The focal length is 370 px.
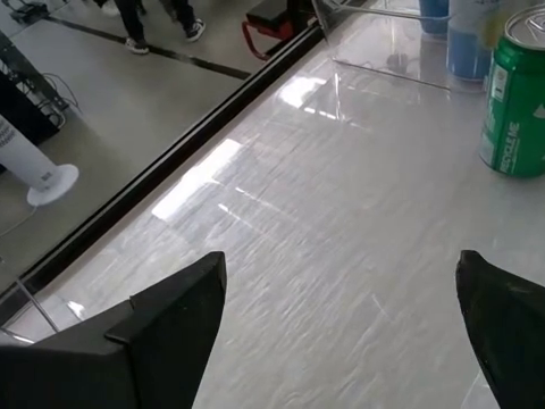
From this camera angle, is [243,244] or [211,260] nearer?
[211,260]

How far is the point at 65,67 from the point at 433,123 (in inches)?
148.65

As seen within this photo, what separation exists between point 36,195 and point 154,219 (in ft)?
7.03

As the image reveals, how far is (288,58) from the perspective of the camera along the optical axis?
0.53m

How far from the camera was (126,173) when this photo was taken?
2.09 meters

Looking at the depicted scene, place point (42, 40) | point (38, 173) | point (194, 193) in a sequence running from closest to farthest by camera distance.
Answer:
point (194, 193) < point (38, 173) < point (42, 40)

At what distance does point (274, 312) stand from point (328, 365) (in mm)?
62

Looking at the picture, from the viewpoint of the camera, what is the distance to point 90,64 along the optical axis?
3.29m

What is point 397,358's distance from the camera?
245 mm

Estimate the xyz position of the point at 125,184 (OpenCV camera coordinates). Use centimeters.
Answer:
(-17.3, -2.3, 45.5)

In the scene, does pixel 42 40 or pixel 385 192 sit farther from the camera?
pixel 42 40

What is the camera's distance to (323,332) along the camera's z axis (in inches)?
10.83

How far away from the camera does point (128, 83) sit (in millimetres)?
2808

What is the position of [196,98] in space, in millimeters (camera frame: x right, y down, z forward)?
(-466, -664, 2364)

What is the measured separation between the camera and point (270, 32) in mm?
2034

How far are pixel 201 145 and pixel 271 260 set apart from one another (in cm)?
21.5

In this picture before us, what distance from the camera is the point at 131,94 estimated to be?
2687mm

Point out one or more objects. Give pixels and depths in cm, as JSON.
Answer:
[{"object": "green can", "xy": [537, 92], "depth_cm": 22.9}]
